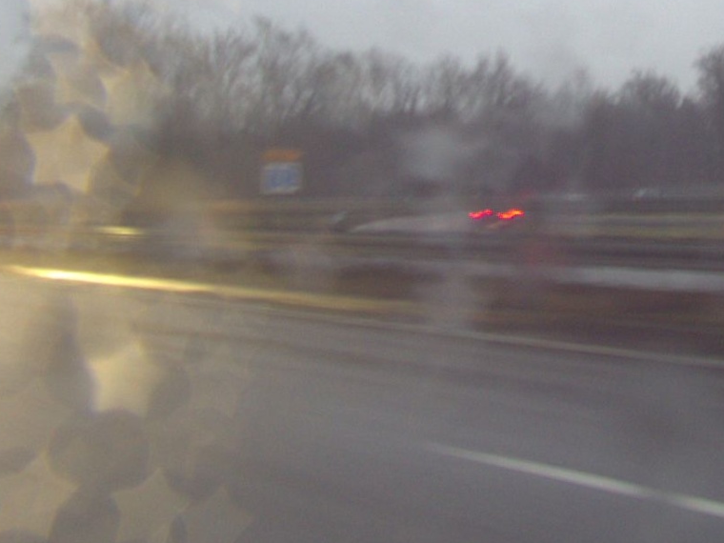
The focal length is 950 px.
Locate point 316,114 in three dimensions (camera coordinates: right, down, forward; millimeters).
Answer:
(-1860, -6630, 41522)

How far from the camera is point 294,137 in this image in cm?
4181

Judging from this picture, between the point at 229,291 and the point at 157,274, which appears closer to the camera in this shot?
the point at 229,291

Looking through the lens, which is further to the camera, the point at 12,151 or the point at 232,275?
the point at 12,151

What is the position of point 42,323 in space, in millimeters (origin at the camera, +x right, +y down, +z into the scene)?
(-3833, 581, 12464)

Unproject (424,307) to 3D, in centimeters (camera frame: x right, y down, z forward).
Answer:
(82, 43, 1215)

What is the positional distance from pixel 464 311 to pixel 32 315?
5.66 metres

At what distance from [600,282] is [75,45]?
6679 cm

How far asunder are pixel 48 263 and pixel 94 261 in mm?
1363

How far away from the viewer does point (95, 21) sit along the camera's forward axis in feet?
235

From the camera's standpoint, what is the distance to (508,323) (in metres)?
11.0

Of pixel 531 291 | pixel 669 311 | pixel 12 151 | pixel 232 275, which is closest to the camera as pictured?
pixel 669 311

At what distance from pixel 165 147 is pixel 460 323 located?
57.8 metres

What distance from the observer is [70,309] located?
14.0m

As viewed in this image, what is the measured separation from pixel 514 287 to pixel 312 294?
297 centimetres

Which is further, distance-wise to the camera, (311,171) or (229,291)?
(311,171)

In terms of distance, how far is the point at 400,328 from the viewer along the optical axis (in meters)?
11.0

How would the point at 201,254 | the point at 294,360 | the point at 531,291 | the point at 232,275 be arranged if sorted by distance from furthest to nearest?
1. the point at 294,360
2. the point at 201,254
3. the point at 232,275
4. the point at 531,291

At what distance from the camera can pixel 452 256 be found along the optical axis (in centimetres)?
1288

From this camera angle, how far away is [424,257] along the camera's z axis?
43.7 feet

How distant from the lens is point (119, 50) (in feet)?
228

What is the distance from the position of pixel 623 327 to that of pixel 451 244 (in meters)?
3.48

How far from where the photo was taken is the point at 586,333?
33.8 ft
